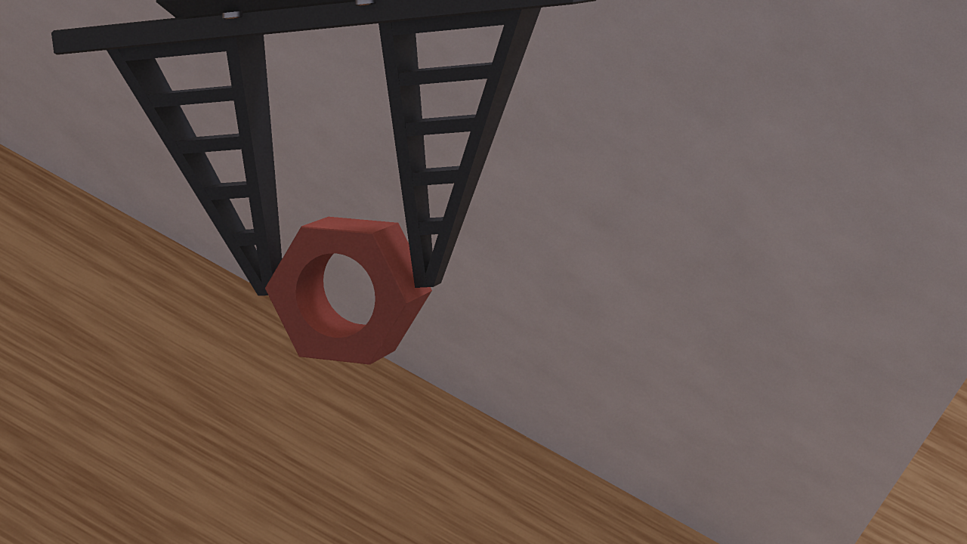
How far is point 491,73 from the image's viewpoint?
0.47 m

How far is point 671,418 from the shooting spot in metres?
1.46

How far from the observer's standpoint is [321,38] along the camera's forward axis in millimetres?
1248

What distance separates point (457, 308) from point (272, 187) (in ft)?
3.28

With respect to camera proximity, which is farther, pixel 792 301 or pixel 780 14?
pixel 792 301

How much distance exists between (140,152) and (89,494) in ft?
0.91

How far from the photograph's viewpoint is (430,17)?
46.8cm

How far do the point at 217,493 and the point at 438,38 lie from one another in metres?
0.58

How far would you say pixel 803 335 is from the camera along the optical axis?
1.23 meters

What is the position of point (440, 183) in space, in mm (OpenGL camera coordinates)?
(-10, 21, -479)

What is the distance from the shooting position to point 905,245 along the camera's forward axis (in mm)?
1082

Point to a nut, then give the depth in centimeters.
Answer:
[313,307], 49.9 centimeters

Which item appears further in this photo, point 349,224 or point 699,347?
point 699,347

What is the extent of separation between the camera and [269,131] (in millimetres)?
501

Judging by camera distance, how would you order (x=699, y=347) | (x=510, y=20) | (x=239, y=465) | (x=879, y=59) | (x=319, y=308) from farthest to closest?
(x=239, y=465) → (x=699, y=347) → (x=879, y=59) → (x=319, y=308) → (x=510, y=20)

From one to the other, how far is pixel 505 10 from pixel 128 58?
0.10 metres

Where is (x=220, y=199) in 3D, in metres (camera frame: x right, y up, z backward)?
(-0.064, 0.018, -0.498)

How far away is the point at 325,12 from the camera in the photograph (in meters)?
0.47
